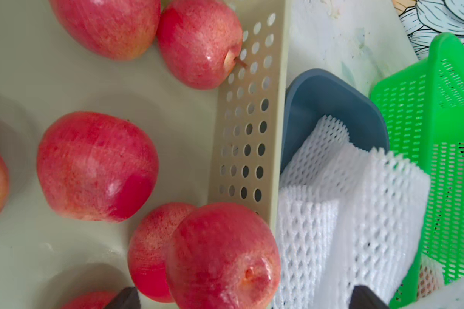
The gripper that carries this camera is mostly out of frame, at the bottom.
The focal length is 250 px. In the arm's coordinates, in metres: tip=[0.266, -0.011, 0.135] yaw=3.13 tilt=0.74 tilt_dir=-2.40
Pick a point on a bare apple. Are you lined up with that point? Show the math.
Bare apple: pixel (223, 264)
Where the gripper would land if lowered vertically: (220, 279)
Error right in the picture ≈ 0.002 m
Error up in the picture ≈ 0.005 m
Picture right, in the arm's axes = (cos(yaw), sin(yaw)) = (cos(3.13), sin(3.13)) = (-1.000, 0.012)
Picture up, in the arm's axes = (-sin(yaw), cos(yaw)) = (-0.012, -1.000)
Move = error right × picture right + error up × picture up = 0.002 × (-1.000, 0.012) + 0.005 × (-0.012, -1.000) = (-0.002, -0.005) m
Target = tip + move = (0.266, -0.011) + (-0.002, -0.005) = (0.264, -0.016) m
Length of the move = √((-0.002)² + (-0.005)²) = 0.005 m
Lined up (within 0.02 m)? 0.005 < 0.02, so yes
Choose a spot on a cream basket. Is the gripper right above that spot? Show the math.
Cream basket: pixel (248, 136)
Where the gripper would land if lowered vertically: (220, 279)
Error right in the picture ≈ 0.053 m
Error up in the picture ≈ 0.068 m
Picture right, in the arm's axes = (cos(yaw), sin(yaw)) = (cos(3.13), sin(3.13)) = (-1.000, 0.012)
Picture up, in the arm's axes = (-sin(yaw), cos(yaw)) = (-0.012, -1.000)
Move = error right × picture right + error up × picture up = 0.053 × (-1.000, 0.012) + 0.068 × (-0.012, -1.000) = (-0.054, -0.067) m
Target = tip + move = (0.266, -0.011) + (-0.054, -0.067) = (0.212, -0.078) m
Length of the move = √((-0.054)² + (-0.067)²) = 0.086 m
Lined up (within 0.02 m)? 0.086 ≥ 0.02, so no
